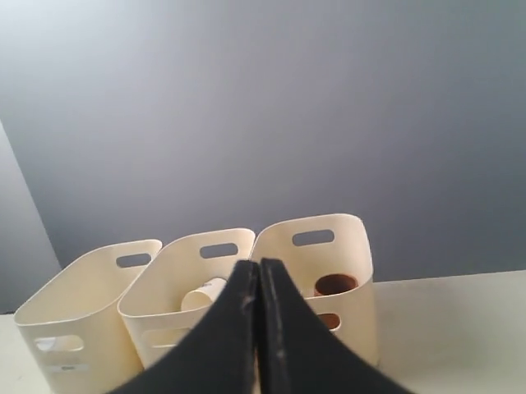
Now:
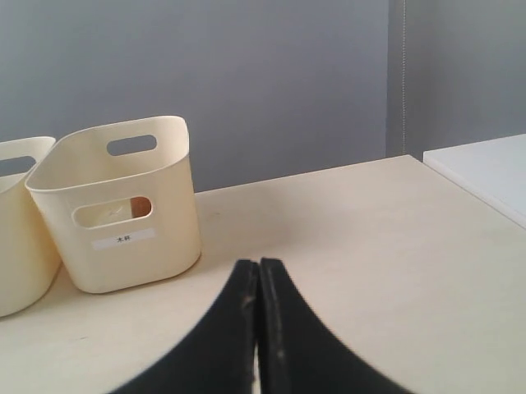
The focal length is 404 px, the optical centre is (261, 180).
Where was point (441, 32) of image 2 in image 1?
out of view
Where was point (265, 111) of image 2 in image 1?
[434, 190]
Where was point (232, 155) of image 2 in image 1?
[397, 231]
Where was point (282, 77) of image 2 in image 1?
[455, 157]
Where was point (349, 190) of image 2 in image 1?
out of view
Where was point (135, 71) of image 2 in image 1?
[310, 155]
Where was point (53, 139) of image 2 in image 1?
[252, 232]
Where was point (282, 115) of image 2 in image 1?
[454, 194]
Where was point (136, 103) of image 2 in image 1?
[309, 181]
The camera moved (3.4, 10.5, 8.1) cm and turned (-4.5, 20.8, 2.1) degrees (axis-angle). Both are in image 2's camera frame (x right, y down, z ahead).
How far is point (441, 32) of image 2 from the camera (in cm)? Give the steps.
Same point in image 1: out of view, so can't triangulate
Estimated depth ≈ 86.8 cm
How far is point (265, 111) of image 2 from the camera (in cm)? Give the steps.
Same point in image 1: (434, 190)
Lens distortion: small
Without the rotation = (434, 190) rotated by (4.5, -20.8, -2.1) degrees = (278, 155)
Disparity in y = 155 − 111 = 44 px
Pixels from centre = 155 − 180 = -25 px
Depth = (focal length × move down − pixels from centre × move ahead) ÷ disparity = (404 × 10.5 − (-25) × 8.1) ÷ 44 = (4242 − (-202.5)) ÷ 44 = 4444.5 ÷ 44 = 101.0 cm
